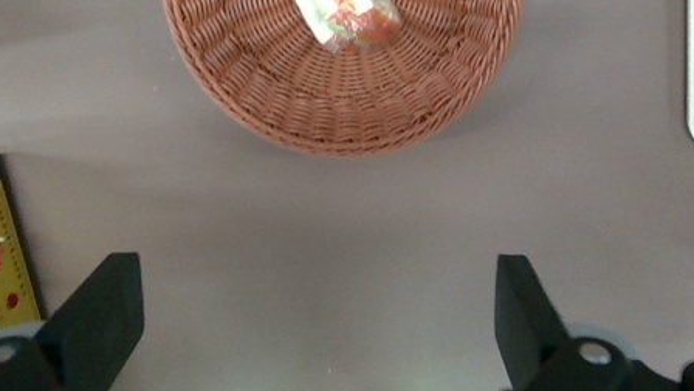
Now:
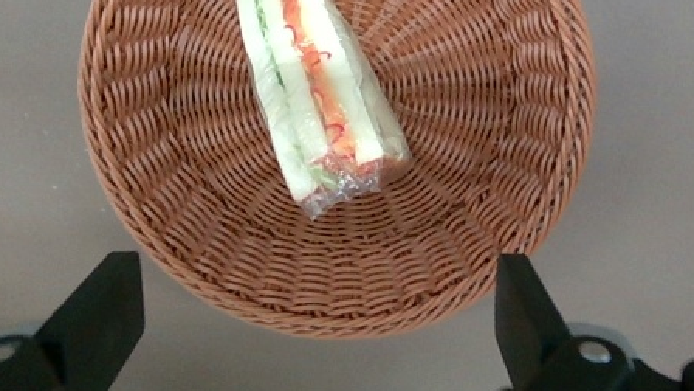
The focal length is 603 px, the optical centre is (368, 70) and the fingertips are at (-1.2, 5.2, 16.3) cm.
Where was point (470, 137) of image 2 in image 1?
[443, 1]
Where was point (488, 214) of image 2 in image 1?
[464, 53]
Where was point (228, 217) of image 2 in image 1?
[281, 88]
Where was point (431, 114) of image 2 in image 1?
out of view
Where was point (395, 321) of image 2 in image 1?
[408, 136]
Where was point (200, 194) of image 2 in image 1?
[259, 74]
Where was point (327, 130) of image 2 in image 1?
out of view
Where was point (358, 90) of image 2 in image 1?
out of view
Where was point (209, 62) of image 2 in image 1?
out of view
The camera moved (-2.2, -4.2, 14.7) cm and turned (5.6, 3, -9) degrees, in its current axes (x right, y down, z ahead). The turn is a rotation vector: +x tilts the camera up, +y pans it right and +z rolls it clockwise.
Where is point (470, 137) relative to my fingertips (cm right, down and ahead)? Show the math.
Match in image 1: (443, 1)
Lens distortion: small
With the camera's turn undone = (443, 1) rotated by (-5.6, -3, 9) degrees = (416, 70)
Shift in y = 70 − 137 = -67 px
Pixels from centre = 70 − 70 = 0 px
Depth = (focal length × move down − pixels from centre × move ahead) ÷ shift = (603 × (-4.2) − 0 × 14.7) ÷ (-67) = (-2532.6 − 0) ÷ (-67) = -2532.6 ÷ (-67) = 37.8 cm
Right of the camera = (x − centre x) × depth ÷ focal length = (470 − 368) × 37.8 ÷ 603 = 6.4 cm
Down from the camera = (y − centre y) × depth ÷ focal length = (137 − 70) × 37.8 ÷ 603 = 4.2 cm
From the fingertips = (right, down, depth) − fingertips = (6.4, 4.2, 37.8) − (-1.2, 5.2, 16.3) = (7.6, -1.0, 21.5) cm
Between the fingers? no
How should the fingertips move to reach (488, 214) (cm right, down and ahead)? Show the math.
Match in image 1: (464, 53)
Lens distortion: small
With the camera's turn undone = (464, 53) rotated by (-5.6, -3, 9) degrees = (429, 124)
Shift in y = 124 − 214 = -90 px
Pixels from centre = 124 − 70 = 54 px
Depth = (focal length × move down − pixels from centre × move ahead) ÷ shift = (603 × (-4.2) − 54 × 14.7) ÷ (-90) = (-2532.6 − 793.8) ÷ (-90) = -3326.4 ÷ (-90) = 37.0 cm
Right of the camera = (x − centre x) × depth ÷ focal length = (488 − 368) × 37.0 ÷ 603 = 7.4 cm
Down from the camera = (y − centre y) × depth ÷ focal length = (214 − 70) × 37.0 ÷ 603 = 8.8 cm
From the fingertips = (right, down, depth) − fingertips = (7.4, 8.8, 37.0) − (-1.2, 5.2, 16.3) = (8.6, 3.6, 20.7) cm
Between the fingers? no
